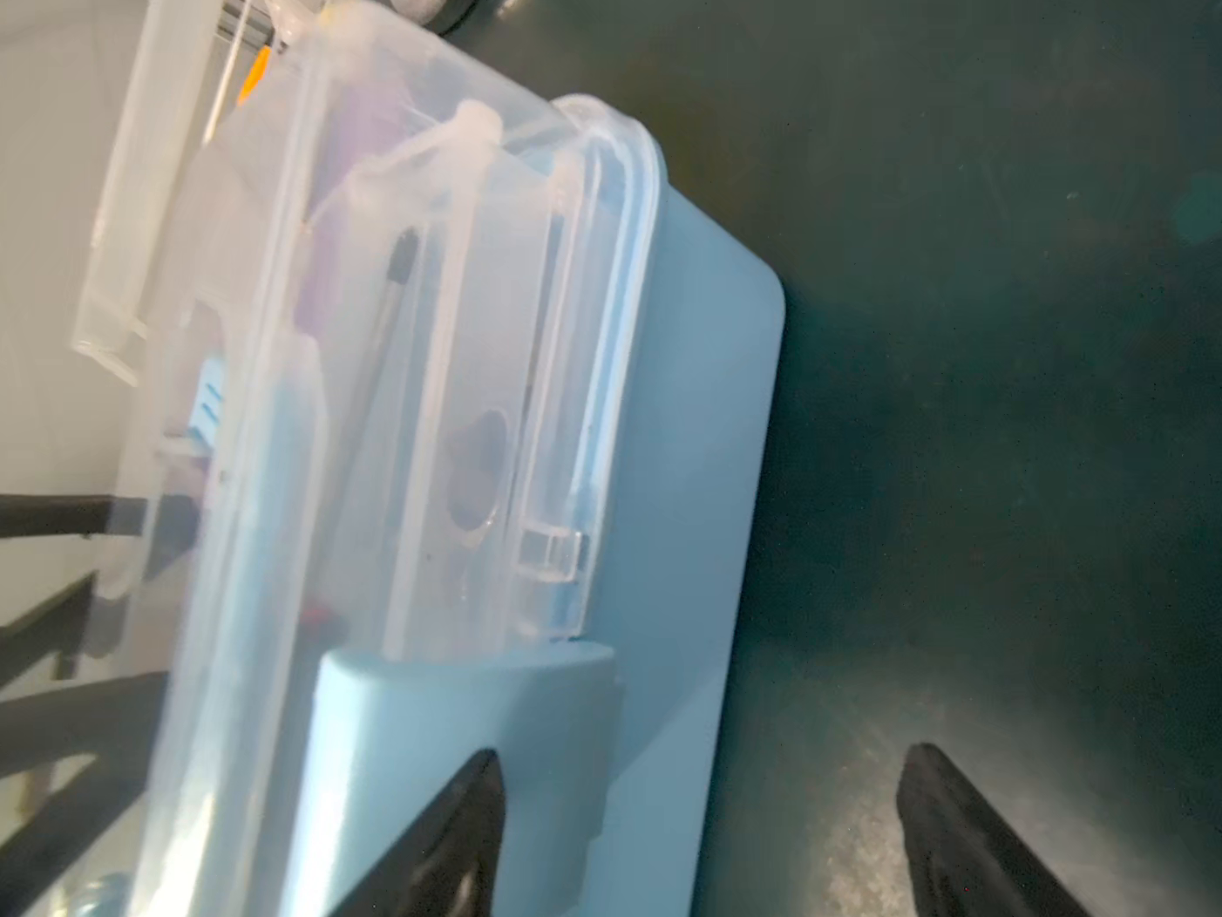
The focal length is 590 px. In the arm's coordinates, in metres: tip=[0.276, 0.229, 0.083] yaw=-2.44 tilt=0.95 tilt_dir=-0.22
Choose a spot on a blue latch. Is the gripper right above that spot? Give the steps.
Blue latch: pixel (464, 719)
Spot straight below the gripper: (868, 729)
Offset right in the image ≈ -0.027 m
Offset up in the image ≈ 0.010 m
Image right, in the arm's axes = (cos(yaw), sin(yaw)) = (cos(-2.44), sin(-2.44)) = (-0.764, -0.645)
Image up, in the arm's axes = (-sin(yaw), cos(yaw)) = (0.645, -0.764)
Move = offset right · image right + offset up · image up = -0.027 · (-0.764, -0.645) + 0.010 · (0.645, -0.764) = (0.027, 0.010) m
Goal = tip + move = (0.276, 0.229) + (0.027, 0.010) = (0.303, 0.239) m
Distance to move = √(0.027² + 0.010²) = 0.029 m
Lined up (within 0.02 m)? 0.029 ≥ 0.02, so no
